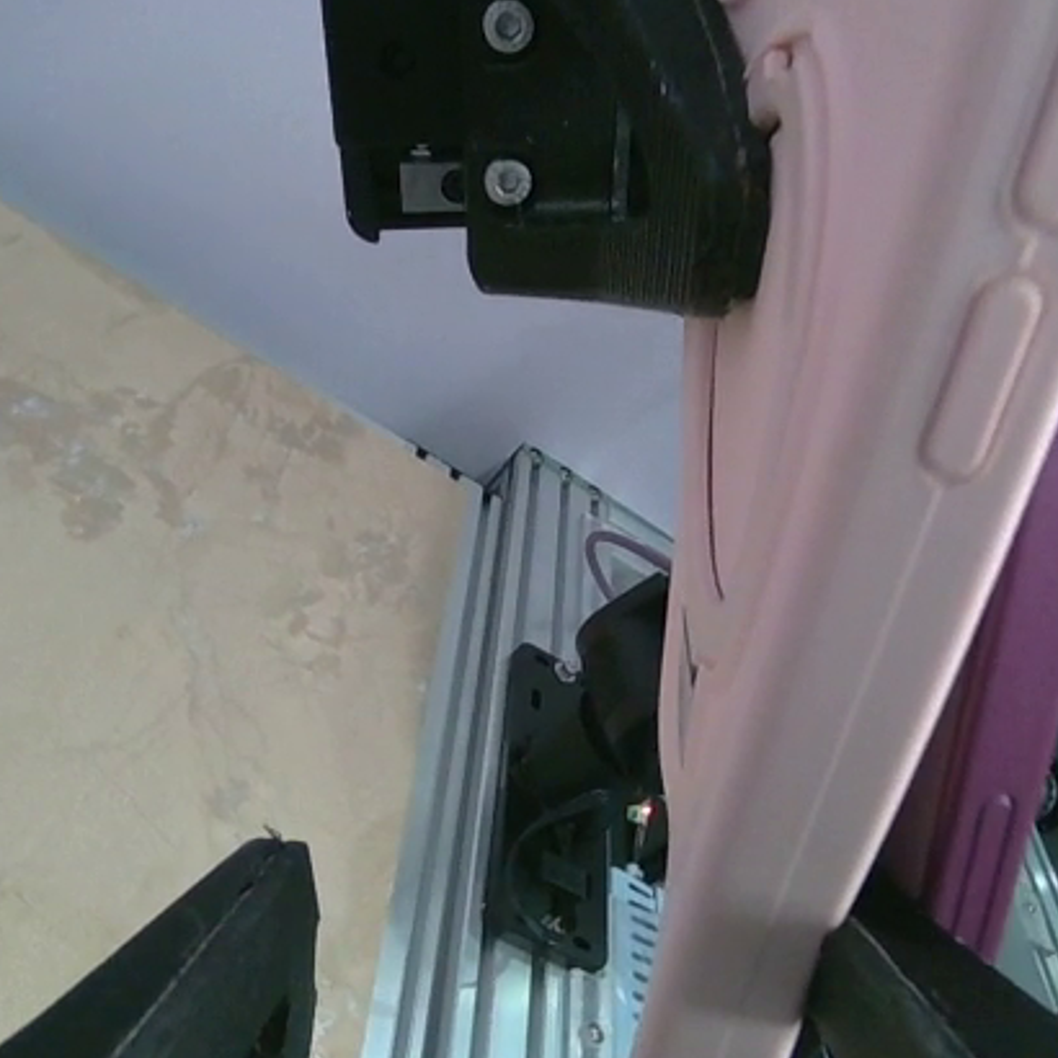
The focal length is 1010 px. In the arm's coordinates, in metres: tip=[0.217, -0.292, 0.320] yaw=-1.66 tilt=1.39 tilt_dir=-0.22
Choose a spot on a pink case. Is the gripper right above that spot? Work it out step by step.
Pink case: pixel (968, 81)
Going straight down, the gripper lands at: (535, 891)
Offset right in the image: about -0.021 m, ignoring height (the point only appears right of the landing spot because of the viewpoint)
Offset up in the image: about 0.002 m
Image right, in the arm's axes = (cos(yaw), sin(yaw)) = (cos(-1.66), sin(-1.66)) = (-0.089, -0.996)
Image up, in the arm's axes = (-sin(yaw), cos(yaw)) = (0.996, -0.089)
Move = offset right * image right + offset up * image up = -0.021 * (-0.089, -0.996) + 0.002 * (0.996, -0.089) = (0.004, 0.021) m
New position = tip + move = (0.217, -0.292) + (0.004, 0.021) = (0.221, -0.271) m
Distance to move = sqrt(0.004^2 + 0.021^2) = 0.021 m
Lined up (within 0.02 m)? 0.021 >= 0.02, so no
